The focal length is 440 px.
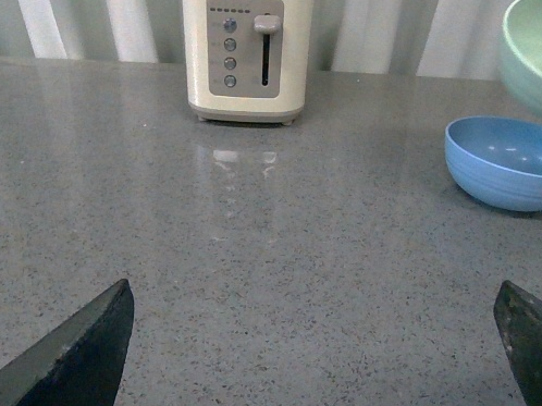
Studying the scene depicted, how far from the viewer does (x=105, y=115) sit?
0.586 m

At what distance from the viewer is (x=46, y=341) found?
7.6 cm

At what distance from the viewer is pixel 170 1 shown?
29.49 inches

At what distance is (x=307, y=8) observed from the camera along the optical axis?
1.572 ft

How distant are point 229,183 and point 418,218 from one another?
0.185m

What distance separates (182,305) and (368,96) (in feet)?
1.714

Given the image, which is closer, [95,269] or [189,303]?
[189,303]

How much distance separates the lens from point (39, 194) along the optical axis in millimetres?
411

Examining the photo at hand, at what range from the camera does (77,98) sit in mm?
647

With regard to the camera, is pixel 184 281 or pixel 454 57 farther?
pixel 454 57

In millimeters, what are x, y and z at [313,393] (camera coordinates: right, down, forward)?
(24, 106, 240)

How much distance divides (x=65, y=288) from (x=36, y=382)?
0.862 ft

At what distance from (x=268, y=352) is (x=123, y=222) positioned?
184 mm

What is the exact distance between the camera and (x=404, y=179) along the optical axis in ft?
1.510

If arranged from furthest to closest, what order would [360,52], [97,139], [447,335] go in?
1. [360,52]
2. [97,139]
3. [447,335]

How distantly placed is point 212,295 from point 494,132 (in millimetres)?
355

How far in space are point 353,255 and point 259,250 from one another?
0.075 m

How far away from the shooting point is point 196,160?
48.2cm

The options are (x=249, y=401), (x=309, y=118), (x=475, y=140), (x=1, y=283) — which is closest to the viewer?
(x=249, y=401)

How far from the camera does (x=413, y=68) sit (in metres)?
0.797

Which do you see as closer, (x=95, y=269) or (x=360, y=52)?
(x=95, y=269)

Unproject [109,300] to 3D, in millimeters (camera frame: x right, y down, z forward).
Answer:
(-33, 20, 88)

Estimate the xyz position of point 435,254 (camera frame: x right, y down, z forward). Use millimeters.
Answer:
(134, 41, 351)
